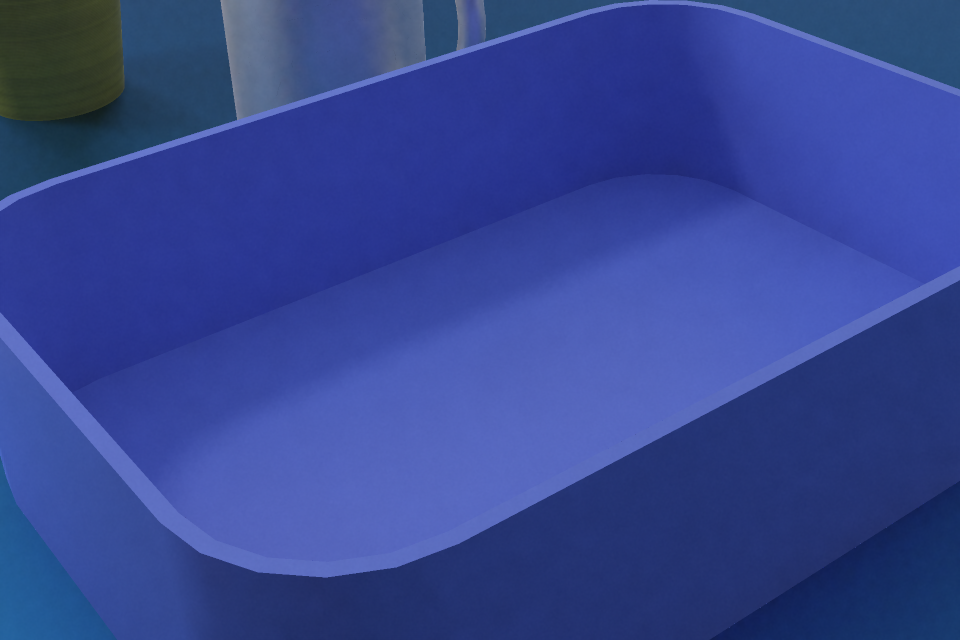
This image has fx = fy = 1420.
How far does the camera sit from point [61, 212]?
A) 71.1 centimetres
B) 39.2 centimetres
B
Say which is nearer to the lens: point [596, 158] or point [810, 18].
A) point [810, 18]
B) point [596, 158]
B
What's the as-the-crow-flies distance from point [849, 306] to point [61, 212]?
A) 23.8 centimetres
B) 48.9 centimetres
C) 34.1 centimetres
D) 70.1 centimetres
A
Say the depth of point [191, 599].
A) 14.1 centimetres
B) 27.2 centimetres
C) 3.8 centimetres
D) 7.3 centimetres
B
What's the camera depth reading for point [849, 306]?
A) 44.2 centimetres
B) 19.5 centimetres
C) 29.3 centimetres
D) 66.6 centimetres
A
Let me know the depth of point [917, 315].
A) 32.5 centimetres
B) 59.5 centimetres
A
